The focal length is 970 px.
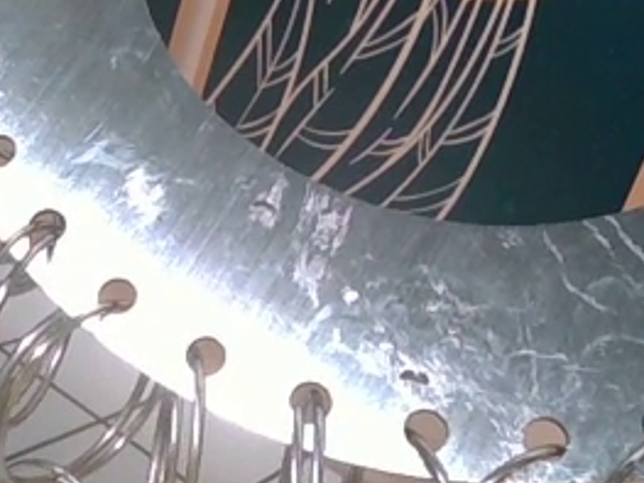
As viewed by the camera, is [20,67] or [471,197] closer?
[20,67]

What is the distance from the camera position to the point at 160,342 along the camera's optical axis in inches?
3.79

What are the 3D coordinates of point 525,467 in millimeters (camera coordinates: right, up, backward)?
(19, -21, -92)

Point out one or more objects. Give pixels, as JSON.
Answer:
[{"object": "keyring", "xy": [307, 226]}]

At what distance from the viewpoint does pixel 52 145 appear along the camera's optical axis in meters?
0.104

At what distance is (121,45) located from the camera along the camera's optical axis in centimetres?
10.9

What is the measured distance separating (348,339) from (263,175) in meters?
0.020

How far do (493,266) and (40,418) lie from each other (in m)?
0.531

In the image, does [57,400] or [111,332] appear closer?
[111,332]

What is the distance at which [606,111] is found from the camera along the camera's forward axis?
56.6 centimetres

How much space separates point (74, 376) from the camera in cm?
64.1

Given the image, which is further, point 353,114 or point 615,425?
point 353,114

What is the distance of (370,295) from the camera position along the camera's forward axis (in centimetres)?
9.8

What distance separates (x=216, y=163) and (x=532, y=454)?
0.143ft

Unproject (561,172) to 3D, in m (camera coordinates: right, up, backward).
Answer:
(0.143, 0.041, -0.583)

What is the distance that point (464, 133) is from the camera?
24.07 inches

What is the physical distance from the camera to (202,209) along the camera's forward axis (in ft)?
0.333

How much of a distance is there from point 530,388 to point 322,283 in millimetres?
23
